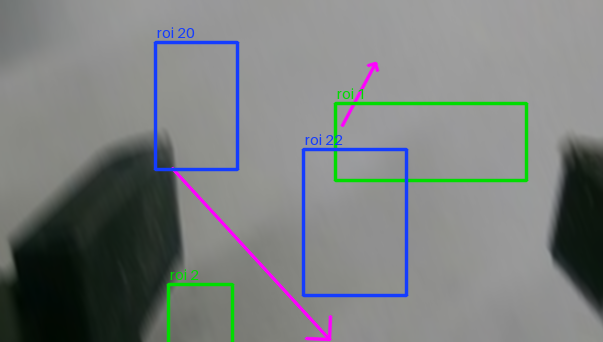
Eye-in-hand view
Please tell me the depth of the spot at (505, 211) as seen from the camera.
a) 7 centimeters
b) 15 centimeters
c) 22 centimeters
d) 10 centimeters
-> b) 15 centimeters
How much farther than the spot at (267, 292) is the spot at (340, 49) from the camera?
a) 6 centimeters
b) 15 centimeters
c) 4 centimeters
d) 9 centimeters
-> c) 4 centimeters
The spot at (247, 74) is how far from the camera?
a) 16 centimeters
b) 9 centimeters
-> a) 16 centimeters
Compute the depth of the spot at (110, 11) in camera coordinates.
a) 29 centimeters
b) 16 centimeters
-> b) 16 centimeters
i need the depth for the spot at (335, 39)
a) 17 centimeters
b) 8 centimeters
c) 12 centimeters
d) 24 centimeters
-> a) 17 centimeters
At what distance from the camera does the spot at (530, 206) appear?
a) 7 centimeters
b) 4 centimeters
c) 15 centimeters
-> c) 15 centimeters
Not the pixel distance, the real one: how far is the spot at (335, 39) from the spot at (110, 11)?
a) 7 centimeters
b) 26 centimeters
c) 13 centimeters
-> a) 7 centimeters
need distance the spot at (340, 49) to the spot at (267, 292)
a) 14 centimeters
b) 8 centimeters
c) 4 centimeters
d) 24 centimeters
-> b) 8 centimeters
